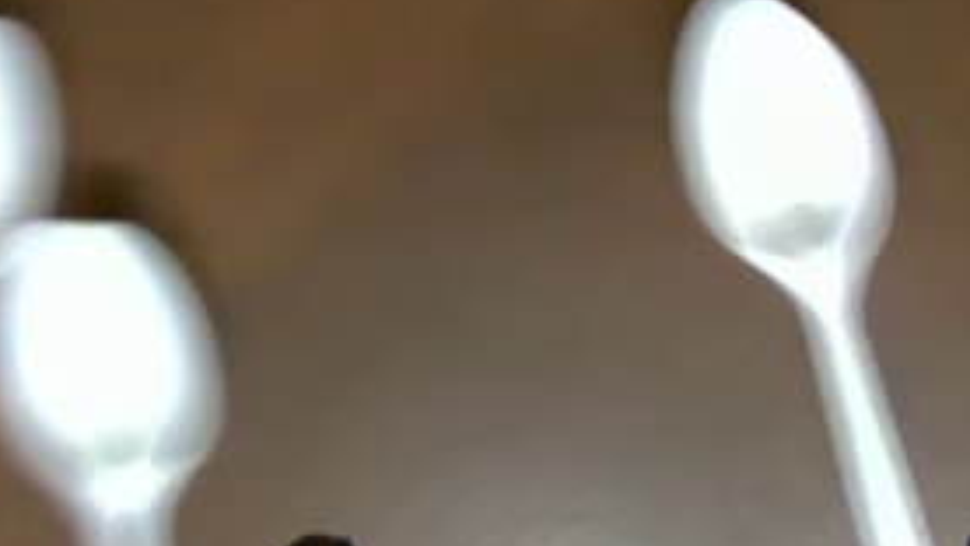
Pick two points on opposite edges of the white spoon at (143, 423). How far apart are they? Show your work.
True size ≈ 4.8 cm
Endpoints: (27, 469), (219, 393)
Apparent size = √((219 - 27)² + (469 - 393)²) = 206 px
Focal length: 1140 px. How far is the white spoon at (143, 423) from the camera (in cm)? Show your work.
Depth = focal length · true size / apparent size = 1140 · 4.8 / 206 = 26.6 cm
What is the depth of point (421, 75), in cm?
25.0
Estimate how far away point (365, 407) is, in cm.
25.7
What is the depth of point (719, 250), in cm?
25.5
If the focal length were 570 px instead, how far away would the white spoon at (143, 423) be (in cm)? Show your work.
Depth = focal length · true size / apparent size = 570 · 4.8 / 206 = 13.3 cm
